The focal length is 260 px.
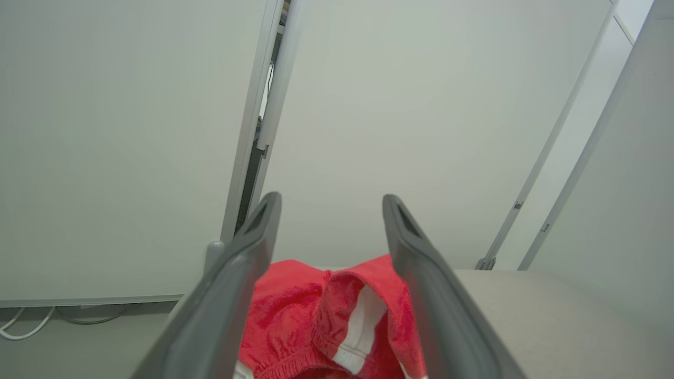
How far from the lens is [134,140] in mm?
476

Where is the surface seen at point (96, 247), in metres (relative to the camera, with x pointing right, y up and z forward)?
(-0.495, -0.124, 0.518)

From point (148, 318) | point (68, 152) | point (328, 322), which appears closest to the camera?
point (328, 322)

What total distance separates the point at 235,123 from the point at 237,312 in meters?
0.534

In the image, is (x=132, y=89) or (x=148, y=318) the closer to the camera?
(x=132, y=89)

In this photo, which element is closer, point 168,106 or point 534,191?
point 168,106

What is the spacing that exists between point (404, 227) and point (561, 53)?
1.153m

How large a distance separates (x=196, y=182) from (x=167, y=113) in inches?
5.85

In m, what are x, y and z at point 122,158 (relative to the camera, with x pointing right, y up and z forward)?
(-0.404, 0.056, 0.479)

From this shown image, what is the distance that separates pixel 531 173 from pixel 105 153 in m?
1.347

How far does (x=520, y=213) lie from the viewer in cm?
107.0

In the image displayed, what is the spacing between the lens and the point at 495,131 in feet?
2.801

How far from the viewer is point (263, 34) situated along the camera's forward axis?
497mm

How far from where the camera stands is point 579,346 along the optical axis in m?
0.418

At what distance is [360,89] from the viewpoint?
616mm

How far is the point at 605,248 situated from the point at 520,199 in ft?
1.092

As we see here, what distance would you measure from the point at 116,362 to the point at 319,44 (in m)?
0.803

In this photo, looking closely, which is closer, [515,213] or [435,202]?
[435,202]

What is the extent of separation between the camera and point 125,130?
0.464 m

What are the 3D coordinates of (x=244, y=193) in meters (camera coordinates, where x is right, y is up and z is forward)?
(-0.215, -0.014, 0.610)

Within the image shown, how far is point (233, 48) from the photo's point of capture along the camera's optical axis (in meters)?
0.486

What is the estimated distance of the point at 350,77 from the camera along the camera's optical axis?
59.5 centimetres

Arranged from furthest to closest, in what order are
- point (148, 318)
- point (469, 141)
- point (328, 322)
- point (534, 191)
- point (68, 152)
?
point (534, 191), point (469, 141), point (148, 318), point (68, 152), point (328, 322)
